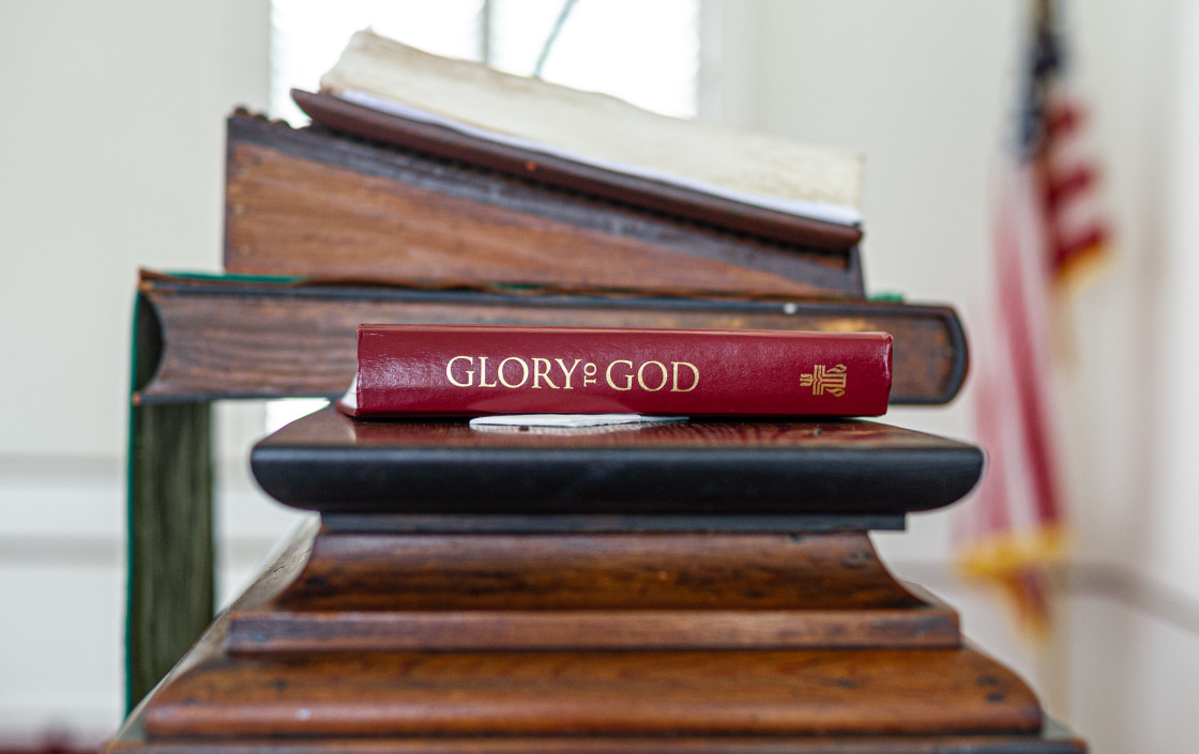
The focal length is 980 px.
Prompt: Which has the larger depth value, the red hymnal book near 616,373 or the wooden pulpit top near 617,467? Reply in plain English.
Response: Looks like the red hymnal book.

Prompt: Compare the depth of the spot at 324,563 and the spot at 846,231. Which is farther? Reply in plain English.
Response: That's the spot at 846,231.

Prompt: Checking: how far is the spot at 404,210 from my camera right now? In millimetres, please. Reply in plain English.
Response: 646 mm or so.

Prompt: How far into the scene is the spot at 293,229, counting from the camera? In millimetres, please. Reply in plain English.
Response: Somewhere near 637 mm.

